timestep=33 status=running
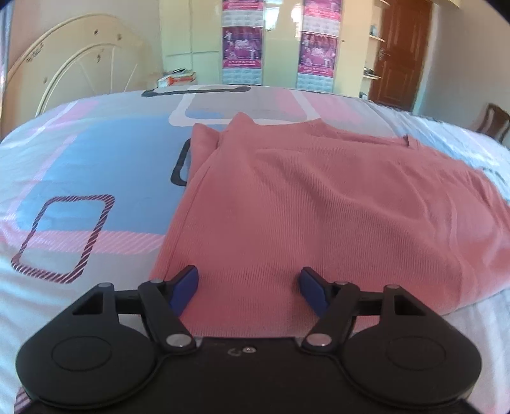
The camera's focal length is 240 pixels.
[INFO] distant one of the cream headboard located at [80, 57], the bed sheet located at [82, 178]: the cream headboard
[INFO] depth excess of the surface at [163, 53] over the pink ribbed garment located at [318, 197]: 1.611 metres
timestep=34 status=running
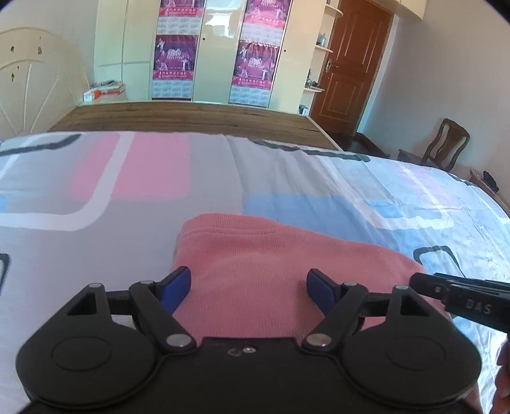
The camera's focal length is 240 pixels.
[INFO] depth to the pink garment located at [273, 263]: 0.169 metres
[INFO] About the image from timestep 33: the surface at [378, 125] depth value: 0.371 metres
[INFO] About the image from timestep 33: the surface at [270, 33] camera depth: 1.748 metres
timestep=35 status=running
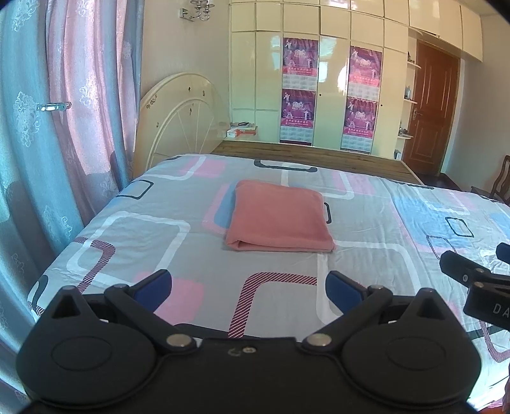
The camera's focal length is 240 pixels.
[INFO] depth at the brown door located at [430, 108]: 2.391 metres
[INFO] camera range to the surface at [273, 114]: 2.557 metres
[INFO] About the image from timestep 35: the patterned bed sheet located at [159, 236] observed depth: 0.566 metres
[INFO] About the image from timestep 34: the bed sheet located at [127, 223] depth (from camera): 0.207 metres
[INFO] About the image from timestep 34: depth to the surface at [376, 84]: 2.520 metres
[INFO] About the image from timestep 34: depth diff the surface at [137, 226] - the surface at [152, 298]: 0.124 metres
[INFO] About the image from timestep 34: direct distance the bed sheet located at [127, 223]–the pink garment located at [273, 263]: 0.144 metres
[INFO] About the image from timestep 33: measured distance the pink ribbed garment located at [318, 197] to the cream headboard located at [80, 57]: 1.264 metres
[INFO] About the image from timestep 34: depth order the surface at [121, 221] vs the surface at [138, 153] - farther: the surface at [138, 153]
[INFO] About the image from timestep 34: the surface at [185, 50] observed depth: 1.654 metres
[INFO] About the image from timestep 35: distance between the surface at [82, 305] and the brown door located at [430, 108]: 3.871 metres
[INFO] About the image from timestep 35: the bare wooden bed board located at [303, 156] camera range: 2.006 metres
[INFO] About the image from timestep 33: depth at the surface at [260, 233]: 0.175 metres
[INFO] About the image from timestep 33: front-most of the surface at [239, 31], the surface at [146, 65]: the surface at [146, 65]
